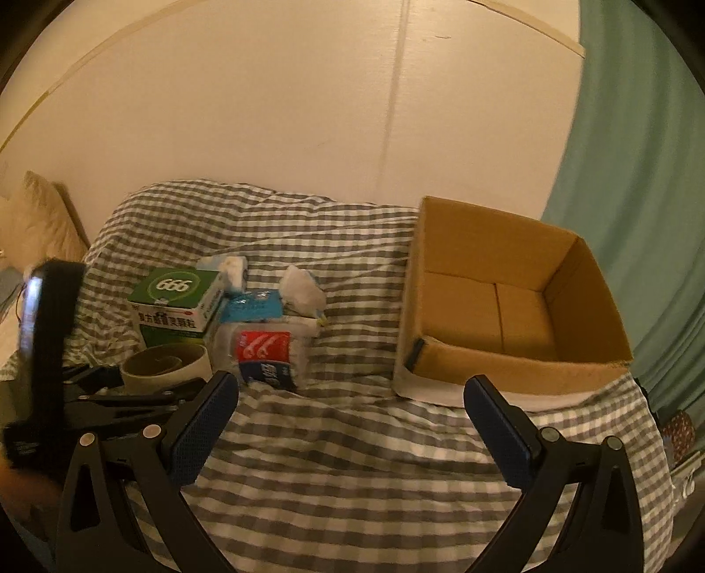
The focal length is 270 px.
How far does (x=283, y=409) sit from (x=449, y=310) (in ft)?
0.658

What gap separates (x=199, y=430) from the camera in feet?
0.222

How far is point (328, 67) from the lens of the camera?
288mm

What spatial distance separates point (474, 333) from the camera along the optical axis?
0.268 metres

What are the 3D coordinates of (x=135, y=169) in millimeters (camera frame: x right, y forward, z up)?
(-460, 395, 270)

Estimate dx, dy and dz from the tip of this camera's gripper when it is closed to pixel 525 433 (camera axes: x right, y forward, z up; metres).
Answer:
(0.052, -0.068, -0.005)

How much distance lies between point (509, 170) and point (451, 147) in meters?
0.108

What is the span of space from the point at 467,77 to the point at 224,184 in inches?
16.73

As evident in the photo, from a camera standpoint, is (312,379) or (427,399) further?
(312,379)

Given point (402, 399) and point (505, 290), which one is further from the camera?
point (505, 290)

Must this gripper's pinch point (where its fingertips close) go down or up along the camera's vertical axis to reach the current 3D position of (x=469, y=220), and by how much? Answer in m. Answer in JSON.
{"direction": "up", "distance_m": 0.114}

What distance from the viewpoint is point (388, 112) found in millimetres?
330

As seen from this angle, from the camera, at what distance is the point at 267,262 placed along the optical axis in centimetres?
35.7

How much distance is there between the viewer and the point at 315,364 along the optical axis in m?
0.257

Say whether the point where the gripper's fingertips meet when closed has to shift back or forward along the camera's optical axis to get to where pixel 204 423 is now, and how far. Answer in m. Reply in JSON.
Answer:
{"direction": "back", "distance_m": 0.058}

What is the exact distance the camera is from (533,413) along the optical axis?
196mm

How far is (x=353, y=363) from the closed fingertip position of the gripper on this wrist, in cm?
13.0

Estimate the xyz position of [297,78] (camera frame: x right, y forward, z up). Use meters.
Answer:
(-0.078, 0.301, 0.321)

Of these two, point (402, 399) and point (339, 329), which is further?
point (339, 329)

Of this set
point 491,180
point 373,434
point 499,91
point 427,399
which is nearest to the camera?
point 373,434

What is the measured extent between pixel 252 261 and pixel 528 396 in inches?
14.12

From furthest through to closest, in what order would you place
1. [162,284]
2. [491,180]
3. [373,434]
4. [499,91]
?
[491,180] → [499,91] → [162,284] → [373,434]

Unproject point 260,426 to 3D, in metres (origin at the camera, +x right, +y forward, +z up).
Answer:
(-0.064, 0.169, -0.093)

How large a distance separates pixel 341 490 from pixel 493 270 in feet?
0.921

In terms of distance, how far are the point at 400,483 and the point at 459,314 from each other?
191mm

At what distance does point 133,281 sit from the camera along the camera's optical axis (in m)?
0.307

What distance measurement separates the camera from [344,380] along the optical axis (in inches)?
9.54
